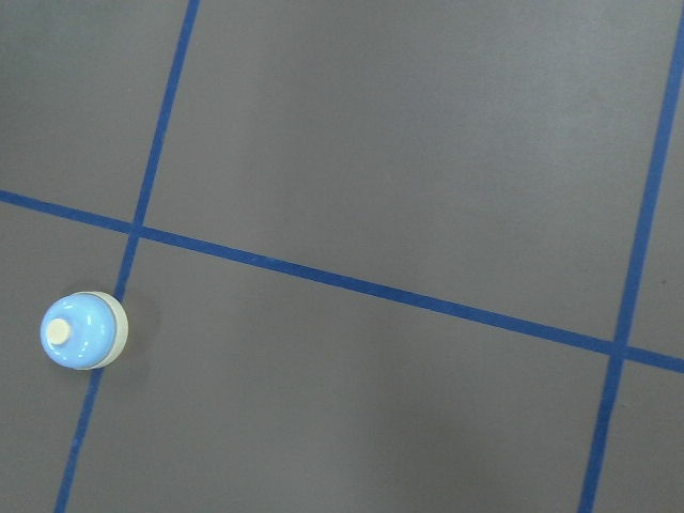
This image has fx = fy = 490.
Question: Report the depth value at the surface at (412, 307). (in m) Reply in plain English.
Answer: In this image, the depth of the surface at (412, 307) is roughly 0.386 metres.

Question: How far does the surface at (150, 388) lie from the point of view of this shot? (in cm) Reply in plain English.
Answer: The surface at (150, 388) sits 40.8 centimetres from the camera.

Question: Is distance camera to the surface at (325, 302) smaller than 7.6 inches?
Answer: No.

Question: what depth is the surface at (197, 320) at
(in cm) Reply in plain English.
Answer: In this image, the depth of the surface at (197, 320) is roughly 40.8 centimetres.

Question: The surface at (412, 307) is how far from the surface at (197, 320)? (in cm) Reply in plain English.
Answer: The segment joining the surface at (197, 320) and the surface at (412, 307) has a length of 17.7 centimetres.

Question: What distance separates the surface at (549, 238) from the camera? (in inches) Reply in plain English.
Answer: Along the camera's viewing axis, the surface at (549, 238) is 14.8 inches out.

